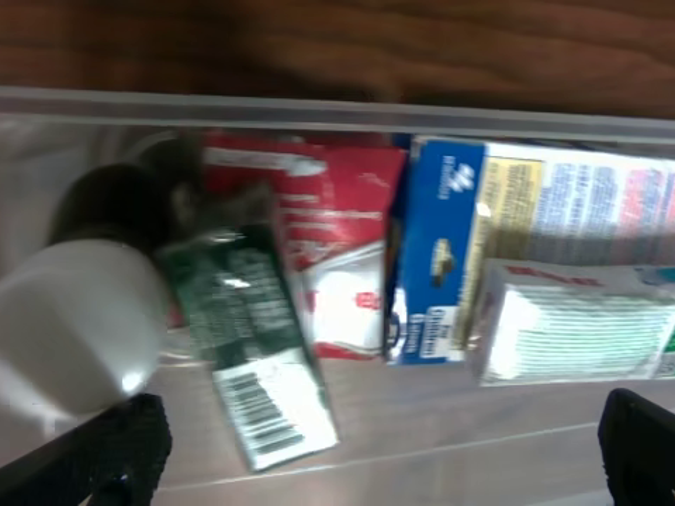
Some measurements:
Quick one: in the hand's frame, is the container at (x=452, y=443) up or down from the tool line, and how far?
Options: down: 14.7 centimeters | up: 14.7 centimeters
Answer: down: 14.7 centimeters
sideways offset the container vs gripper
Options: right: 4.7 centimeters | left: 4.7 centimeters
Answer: right: 4.7 centimeters
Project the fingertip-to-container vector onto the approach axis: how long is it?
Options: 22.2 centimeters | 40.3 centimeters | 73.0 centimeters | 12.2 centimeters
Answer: 12.2 centimeters
